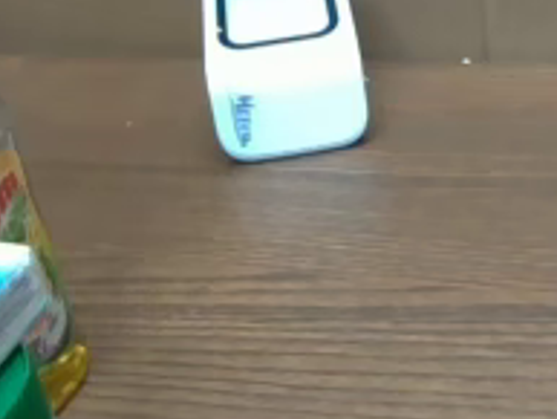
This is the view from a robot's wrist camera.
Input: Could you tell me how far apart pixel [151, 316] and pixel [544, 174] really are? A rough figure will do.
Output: 8 in.
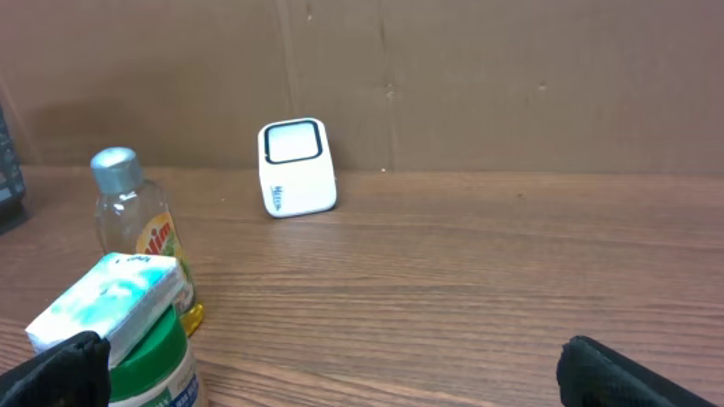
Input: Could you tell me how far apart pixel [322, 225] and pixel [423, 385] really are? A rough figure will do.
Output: 10 in.
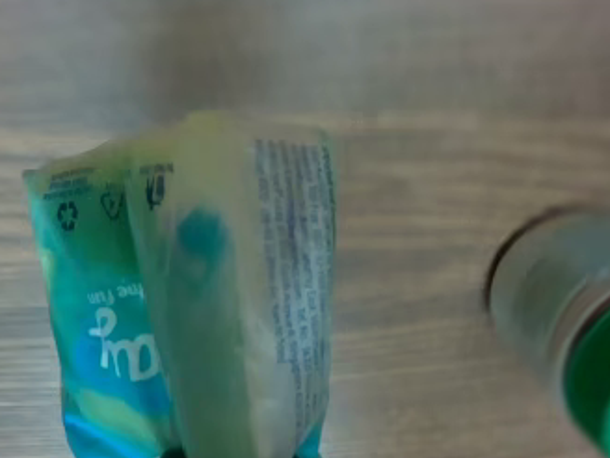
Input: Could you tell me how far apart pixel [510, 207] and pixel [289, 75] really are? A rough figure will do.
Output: 4 in.
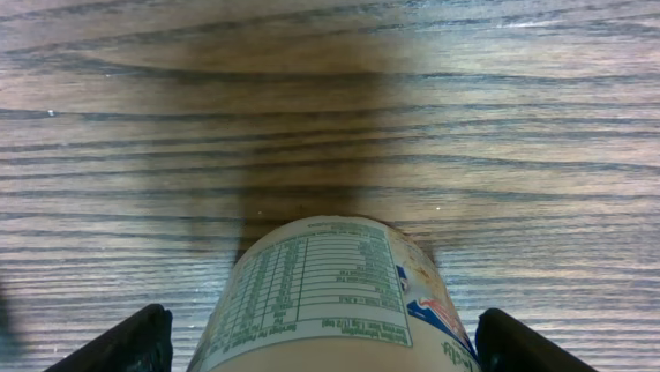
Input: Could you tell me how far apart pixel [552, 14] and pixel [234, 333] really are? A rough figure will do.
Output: 4 in.
